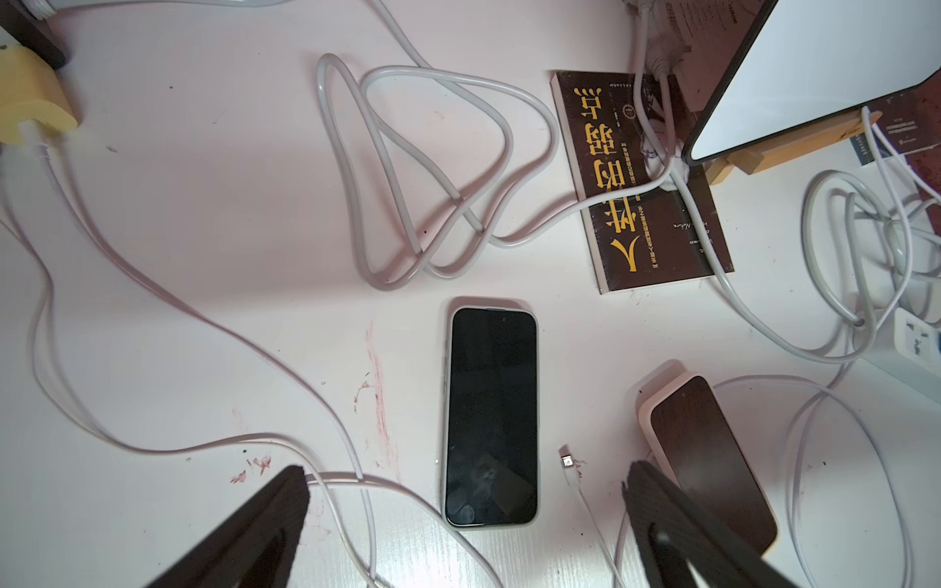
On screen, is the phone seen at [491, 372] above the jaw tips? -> yes
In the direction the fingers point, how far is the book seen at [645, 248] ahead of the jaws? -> about 22.5 cm
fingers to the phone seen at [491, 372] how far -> about 16.0 cm
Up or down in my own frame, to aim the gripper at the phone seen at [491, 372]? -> down
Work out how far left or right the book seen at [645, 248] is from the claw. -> right by 16.4 cm
